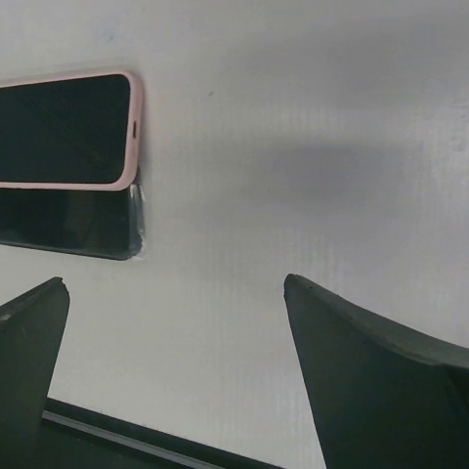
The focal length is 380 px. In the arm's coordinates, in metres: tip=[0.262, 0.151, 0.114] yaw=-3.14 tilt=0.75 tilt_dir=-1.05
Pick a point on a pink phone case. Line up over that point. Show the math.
Pink phone case: at (132, 149)
Going straight down, the gripper lands at: (246, 230)
Gap right in the picture ≈ -0.071 m
Gap up in the picture ≈ 0.050 m
Picture right, in the arm's axes = (cos(yaw), sin(yaw)) = (cos(-3.14), sin(-3.14)) = (-1.000, -0.002)
Picture up, in the arm's axes = (-sin(yaw), cos(yaw)) = (0.002, -1.000)
Move = gap right × picture right + gap up × picture up = -0.071 × (-1.000, -0.002) + 0.050 × (0.002, -1.000) = (0.071, -0.050) m
Goal = tip + move = (0.262, 0.151) + (0.071, -0.050) = (0.333, 0.101) m
Distance to move = √(0.071² + (-0.050)²) = 0.087 m
Lined up to begin with (within 0.02 m)? 0.087 ≥ 0.02, so no
